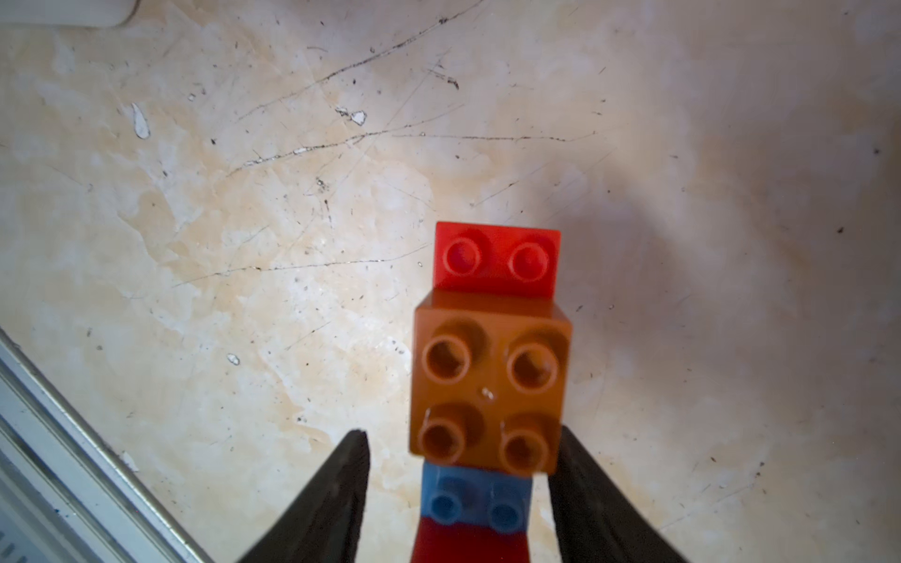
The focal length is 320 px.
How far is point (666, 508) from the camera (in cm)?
16.6
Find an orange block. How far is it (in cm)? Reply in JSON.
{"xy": [489, 343], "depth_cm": 6.9}
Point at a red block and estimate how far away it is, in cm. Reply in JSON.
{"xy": [489, 259], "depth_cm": 8.0}
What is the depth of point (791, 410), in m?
0.15
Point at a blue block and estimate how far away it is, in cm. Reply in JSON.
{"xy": [467, 495], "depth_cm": 7.9}
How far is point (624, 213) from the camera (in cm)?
15.0
